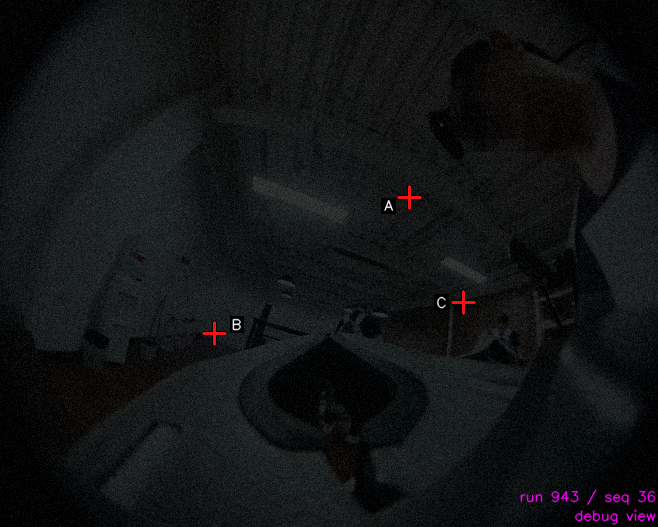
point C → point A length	3.16 meters
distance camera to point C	3.05 meters
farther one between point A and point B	Point B
